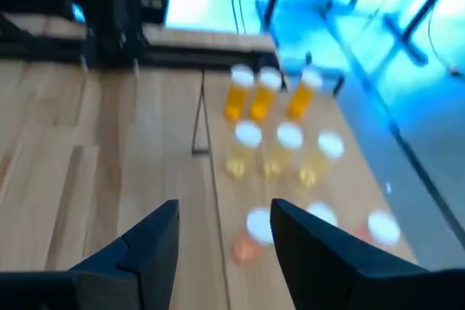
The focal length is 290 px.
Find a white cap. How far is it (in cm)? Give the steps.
Position in the image: (259, 227)
Endpoints: (256, 208), (261, 244)
Span in the image = √((261 − 256)² + (244 − 208)²) = 36 px
Physical span ≈ 2.7 cm
Depth = focal length × physical span / span in the image = 290 × 2.7 / 36 = 21.8 cm
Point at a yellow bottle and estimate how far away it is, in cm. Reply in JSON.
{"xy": [243, 76], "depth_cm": 33.1}
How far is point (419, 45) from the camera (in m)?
2.668
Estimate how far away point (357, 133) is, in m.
1.866
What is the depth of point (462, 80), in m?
2.427
